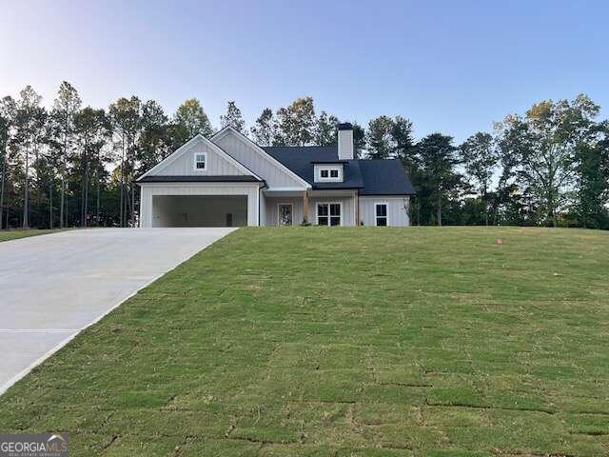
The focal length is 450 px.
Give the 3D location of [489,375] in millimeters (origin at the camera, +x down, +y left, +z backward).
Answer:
(1506, -1896, -4629)

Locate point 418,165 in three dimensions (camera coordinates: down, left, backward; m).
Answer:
(-6.70, -12.03, -47.81)

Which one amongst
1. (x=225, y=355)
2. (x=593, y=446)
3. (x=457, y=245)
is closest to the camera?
(x=593, y=446)

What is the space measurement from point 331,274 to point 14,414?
20.4 feet

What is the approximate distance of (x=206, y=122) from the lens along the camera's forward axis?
4875cm

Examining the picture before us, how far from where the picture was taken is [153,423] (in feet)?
12.2

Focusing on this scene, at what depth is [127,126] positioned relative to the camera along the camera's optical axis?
45.3 metres

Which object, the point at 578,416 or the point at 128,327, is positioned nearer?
the point at 578,416

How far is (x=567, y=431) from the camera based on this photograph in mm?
3570

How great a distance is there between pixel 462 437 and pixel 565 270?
7.77m

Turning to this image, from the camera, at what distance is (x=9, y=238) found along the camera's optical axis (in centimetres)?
1623

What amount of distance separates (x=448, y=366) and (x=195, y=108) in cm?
4792

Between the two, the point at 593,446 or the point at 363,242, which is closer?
the point at 593,446

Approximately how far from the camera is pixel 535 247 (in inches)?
501

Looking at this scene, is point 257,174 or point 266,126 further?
point 266,126

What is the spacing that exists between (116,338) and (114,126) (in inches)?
1741

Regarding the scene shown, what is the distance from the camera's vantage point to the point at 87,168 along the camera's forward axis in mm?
44281

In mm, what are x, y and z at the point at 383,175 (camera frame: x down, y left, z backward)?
(-3428, -5096, -29328)

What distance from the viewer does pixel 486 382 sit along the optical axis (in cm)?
448

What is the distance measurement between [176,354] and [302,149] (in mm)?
25912

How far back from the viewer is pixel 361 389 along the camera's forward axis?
14.1 ft

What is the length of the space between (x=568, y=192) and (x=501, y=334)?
4244 cm

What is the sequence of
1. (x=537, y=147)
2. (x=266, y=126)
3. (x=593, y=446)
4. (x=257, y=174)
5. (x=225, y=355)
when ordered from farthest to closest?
1. (x=266, y=126)
2. (x=537, y=147)
3. (x=257, y=174)
4. (x=225, y=355)
5. (x=593, y=446)
